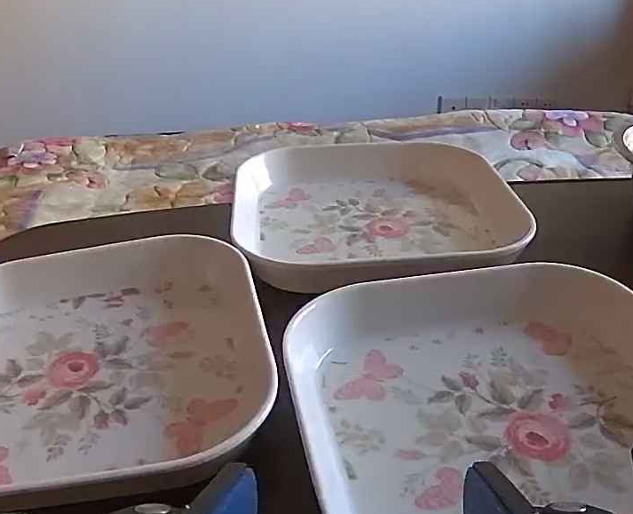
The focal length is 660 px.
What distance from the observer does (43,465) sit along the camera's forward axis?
0.206 m

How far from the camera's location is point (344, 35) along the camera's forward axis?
6.450ft

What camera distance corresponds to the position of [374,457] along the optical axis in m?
0.207

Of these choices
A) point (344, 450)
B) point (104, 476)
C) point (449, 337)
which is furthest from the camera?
point (449, 337)

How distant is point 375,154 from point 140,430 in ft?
0.805

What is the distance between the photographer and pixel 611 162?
1.166 m

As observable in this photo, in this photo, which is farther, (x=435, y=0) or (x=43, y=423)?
(x=435, y=0)

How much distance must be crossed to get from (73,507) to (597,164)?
117.3 cm

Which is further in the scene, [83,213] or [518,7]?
[518,7]

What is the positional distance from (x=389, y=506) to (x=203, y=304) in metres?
0.134

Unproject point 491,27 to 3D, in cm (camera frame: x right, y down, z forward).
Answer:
(54.6, -74.6, 198.5)

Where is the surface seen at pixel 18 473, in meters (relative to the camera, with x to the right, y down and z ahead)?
(-0.104, 0.071, 0.202)

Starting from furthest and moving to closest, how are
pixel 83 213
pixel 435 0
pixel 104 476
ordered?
1. pixel 435 0
2. pixel 83 213
3. pixel 104 476

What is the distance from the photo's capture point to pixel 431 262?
283 millimetres

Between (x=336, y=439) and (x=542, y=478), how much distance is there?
2.75 inches

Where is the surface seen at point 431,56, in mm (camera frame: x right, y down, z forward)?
(357, -645, 2020)

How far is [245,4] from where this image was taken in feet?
6.207

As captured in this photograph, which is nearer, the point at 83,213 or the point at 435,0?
the point at 83,213

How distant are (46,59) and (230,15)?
1.926 ft

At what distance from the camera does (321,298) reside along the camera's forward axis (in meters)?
0.251

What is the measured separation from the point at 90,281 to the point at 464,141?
3.426ft

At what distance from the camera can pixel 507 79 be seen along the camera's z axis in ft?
6.786

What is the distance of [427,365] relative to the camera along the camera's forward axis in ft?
0.806
